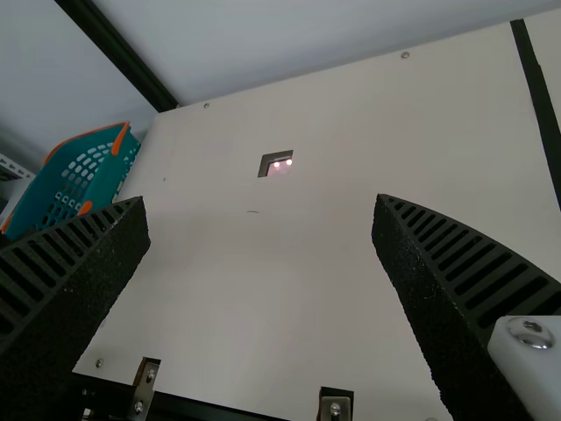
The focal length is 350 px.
[request] How far from the point at column 173, row 267 is the point at column 277, row 163 in cm?
[reply] 25.2 centimeters
[request] Along the viewing direction, how far away is the point at column 173, row 267 in cm?
[reply] 58.1 centimeters
[request] If I'm looking through this camera, how far away is the point at column 287, row 388 in cm?
[reply] 40.6 centimeters
[request] which one is more distant the point at column 266, row 380 or the point at column 210, row 212
[reply] The point at column 210, row 212
[request] whether the point at column 277, row 163 is farther from the viewer than the point at column 232, row 113
[reply] No
[request] What distance separates the point at column 285, row 60 from the camera in cm?
[reply] 73.2 centimeters
